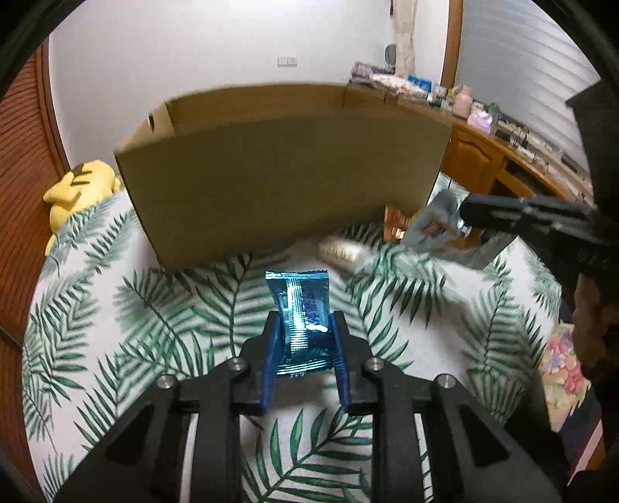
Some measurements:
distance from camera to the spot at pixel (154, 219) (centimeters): 14.6
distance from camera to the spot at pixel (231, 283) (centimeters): 19.0
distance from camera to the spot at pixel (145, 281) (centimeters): 18.4
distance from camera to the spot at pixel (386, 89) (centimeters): 137.8
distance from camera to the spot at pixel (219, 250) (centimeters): 19.5
